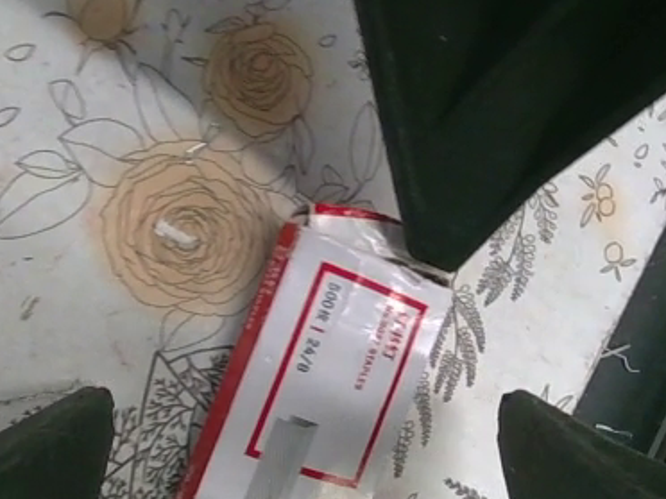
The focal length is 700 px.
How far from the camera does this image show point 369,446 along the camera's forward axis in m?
0.147

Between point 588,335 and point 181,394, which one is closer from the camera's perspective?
point 181,394

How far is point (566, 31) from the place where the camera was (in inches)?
4.53

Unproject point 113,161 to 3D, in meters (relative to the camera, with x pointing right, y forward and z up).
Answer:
(-0.050, 0.160, 0.020)

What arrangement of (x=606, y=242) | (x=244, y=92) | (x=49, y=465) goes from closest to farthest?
(x=49, y=465), (x=244, y=92), (x=606, y=242)

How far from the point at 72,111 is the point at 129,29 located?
24 mm

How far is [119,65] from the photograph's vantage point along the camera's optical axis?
164mm

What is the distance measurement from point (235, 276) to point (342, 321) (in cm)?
3.1

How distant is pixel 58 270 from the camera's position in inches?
6.03

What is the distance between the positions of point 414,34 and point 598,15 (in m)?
0.029

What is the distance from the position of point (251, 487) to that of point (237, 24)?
10.9cm

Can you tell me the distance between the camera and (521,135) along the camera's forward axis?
0.129 m

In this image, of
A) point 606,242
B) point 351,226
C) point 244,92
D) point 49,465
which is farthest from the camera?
point 606,242

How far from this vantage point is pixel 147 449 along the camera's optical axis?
151 mm

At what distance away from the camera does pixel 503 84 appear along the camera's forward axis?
122 millimetres

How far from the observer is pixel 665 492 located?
0.088 metres

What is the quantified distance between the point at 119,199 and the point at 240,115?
3.5 cm

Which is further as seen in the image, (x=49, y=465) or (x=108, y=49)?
(x=108, y=49)

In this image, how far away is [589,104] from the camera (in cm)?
12.3

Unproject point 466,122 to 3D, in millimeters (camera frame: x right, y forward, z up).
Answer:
(24, 127, 22)

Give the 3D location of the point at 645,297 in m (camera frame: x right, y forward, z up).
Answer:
(0.095, 0.212, -0.015)

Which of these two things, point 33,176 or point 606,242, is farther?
point 606,242

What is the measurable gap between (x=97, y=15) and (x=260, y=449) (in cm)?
10.6
